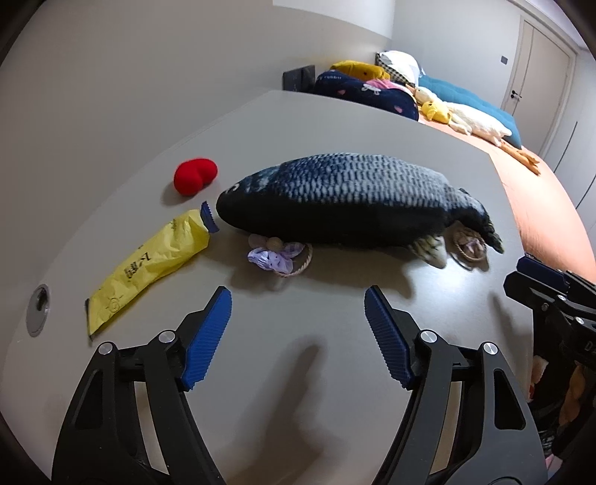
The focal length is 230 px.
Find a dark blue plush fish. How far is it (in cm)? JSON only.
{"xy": [350, 209], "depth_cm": 14.6}
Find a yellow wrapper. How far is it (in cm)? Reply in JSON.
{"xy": [149, 265], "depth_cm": 13.6}
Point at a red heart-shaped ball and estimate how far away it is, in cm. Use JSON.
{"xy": [195, 175], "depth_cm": 20.3}
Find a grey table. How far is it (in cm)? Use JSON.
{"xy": [298, 373], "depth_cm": 11.9}
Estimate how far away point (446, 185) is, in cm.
16.1
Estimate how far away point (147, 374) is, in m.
0.049
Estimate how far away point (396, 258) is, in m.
0.172
